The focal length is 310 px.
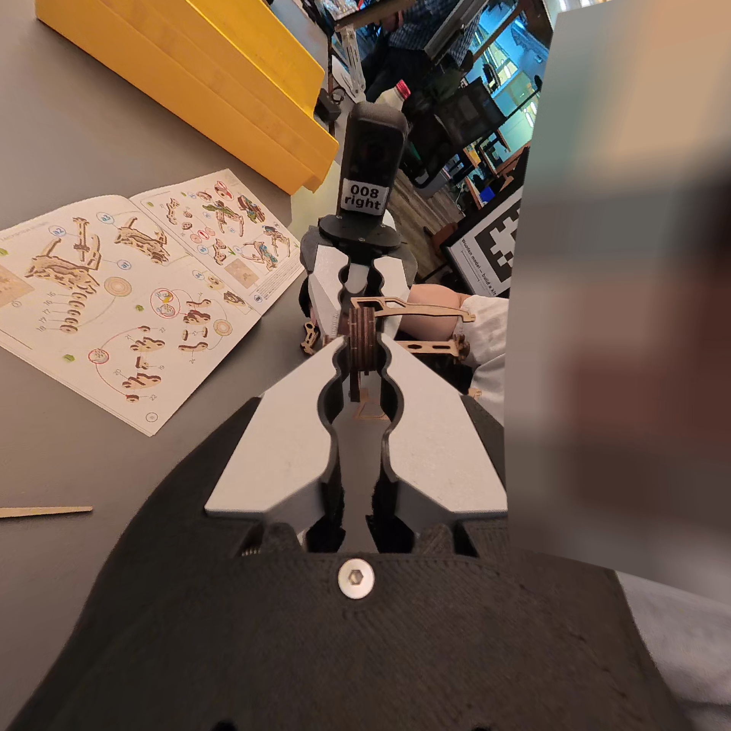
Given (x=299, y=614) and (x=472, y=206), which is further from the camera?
(x=472, y=206)

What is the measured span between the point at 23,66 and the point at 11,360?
0.26 meters

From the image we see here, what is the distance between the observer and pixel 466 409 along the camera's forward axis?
0.09 m

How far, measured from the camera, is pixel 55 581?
14.6cm

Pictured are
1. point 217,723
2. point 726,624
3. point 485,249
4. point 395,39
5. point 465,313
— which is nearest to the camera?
point 217,723

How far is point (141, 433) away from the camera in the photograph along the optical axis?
0.20m

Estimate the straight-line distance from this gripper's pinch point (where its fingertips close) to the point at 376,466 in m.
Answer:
0.22

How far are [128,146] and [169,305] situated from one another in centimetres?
17.6

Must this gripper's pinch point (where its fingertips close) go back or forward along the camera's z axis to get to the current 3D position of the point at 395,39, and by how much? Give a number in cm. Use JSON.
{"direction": "forward", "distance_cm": 140.5}

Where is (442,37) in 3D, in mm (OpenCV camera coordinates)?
(336, -1431, 1336)

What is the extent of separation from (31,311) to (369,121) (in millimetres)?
245

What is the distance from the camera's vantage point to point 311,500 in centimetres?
6.9

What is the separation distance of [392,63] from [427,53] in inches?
14.61

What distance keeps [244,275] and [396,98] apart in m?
0.77

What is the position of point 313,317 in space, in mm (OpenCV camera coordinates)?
(-47, -43, 276)

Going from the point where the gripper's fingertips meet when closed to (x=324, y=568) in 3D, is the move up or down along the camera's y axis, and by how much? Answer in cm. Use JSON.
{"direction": "down", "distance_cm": 4.9}

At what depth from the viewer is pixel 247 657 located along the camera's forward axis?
0.04 metres

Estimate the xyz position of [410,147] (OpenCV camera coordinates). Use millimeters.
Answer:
(337, -1614, 2270)

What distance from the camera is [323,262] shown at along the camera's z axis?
22.7cm

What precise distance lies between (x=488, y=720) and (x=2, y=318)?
264mm

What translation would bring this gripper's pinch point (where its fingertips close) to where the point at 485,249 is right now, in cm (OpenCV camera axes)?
(32.0, -29.4, 66.2)

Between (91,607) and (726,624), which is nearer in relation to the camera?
(91,607)

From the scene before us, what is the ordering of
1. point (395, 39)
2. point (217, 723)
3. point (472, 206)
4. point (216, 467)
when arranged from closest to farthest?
point (217, 723) → point (216, 467) → point (395, 39) → point (472, 206)

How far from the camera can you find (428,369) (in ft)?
0.35

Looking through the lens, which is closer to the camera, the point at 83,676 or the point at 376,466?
the point at 83,676

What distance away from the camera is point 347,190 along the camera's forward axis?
0.856ft

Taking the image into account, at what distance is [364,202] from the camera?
0.27 meters
